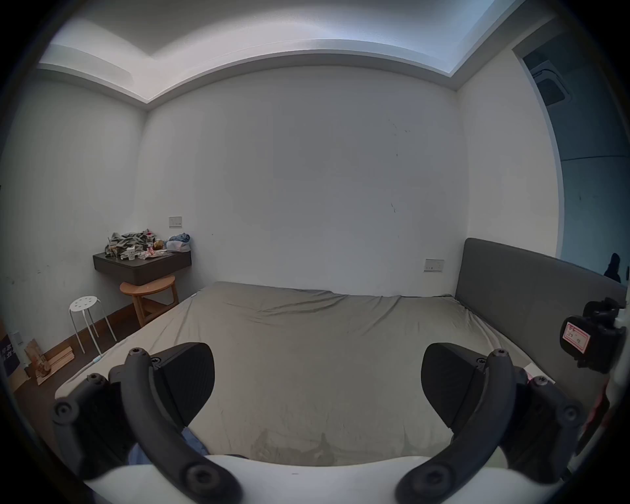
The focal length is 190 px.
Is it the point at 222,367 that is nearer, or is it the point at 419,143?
the point at 222,367

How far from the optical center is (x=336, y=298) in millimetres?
1233

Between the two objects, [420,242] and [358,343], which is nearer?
[358,343]

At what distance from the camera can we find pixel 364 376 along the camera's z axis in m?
0.571

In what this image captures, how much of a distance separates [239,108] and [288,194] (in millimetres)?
870

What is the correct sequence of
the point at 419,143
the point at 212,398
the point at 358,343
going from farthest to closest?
the point at 419,143 → the point at 358,343 → the point at 212,398

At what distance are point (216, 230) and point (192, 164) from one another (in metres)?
0.626

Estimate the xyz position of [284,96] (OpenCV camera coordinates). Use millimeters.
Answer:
(-235, -1187, 1076)

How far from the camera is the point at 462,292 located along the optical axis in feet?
3.702

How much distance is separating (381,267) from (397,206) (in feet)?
1.470

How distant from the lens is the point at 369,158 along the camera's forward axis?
1.144m

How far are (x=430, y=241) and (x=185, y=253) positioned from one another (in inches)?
76.67

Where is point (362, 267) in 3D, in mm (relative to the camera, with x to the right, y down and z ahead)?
(339, 104, 1305)

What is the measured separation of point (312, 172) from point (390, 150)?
1.885 ft

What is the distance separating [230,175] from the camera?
48.74 inches

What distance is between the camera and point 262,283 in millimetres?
1400

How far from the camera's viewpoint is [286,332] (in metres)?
0.832

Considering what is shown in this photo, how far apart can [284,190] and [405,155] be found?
900mm

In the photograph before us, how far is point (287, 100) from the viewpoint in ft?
3.555

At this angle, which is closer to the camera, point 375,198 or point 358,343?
point 358,343

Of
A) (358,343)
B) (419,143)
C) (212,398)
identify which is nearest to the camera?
(212,398)

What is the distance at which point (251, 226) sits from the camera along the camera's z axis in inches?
51.53

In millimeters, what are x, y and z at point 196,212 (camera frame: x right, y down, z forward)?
(-986, -336, 1318)
